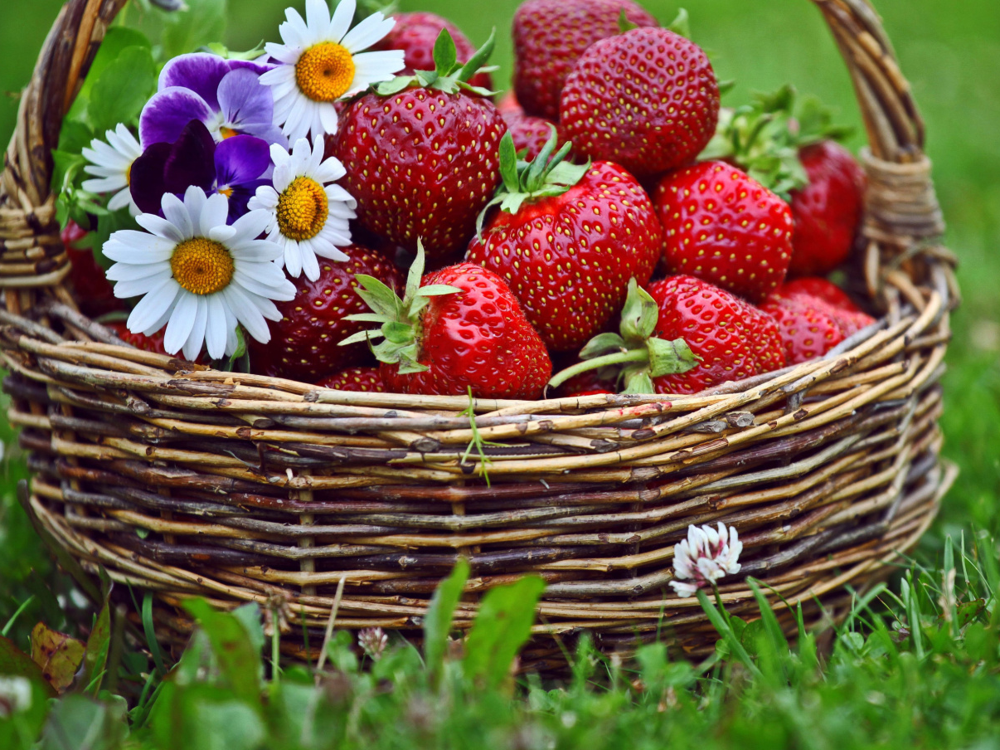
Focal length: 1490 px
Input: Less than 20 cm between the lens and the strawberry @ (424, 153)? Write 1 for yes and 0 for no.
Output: 0
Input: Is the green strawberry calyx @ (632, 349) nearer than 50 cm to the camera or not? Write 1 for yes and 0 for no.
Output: 1
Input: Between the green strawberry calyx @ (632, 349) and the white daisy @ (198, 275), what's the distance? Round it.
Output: ~9 cm
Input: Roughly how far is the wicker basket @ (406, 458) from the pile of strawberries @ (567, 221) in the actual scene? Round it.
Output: Estimated: 7 cm.
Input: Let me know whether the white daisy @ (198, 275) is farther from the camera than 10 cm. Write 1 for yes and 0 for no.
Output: 1
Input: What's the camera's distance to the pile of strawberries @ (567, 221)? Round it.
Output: The camera is 33 cm from the pile of strawberries @ (567, 221).
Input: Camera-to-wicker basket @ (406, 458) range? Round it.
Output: The camera is 30 cm from the wicker basket @ (406, 458).
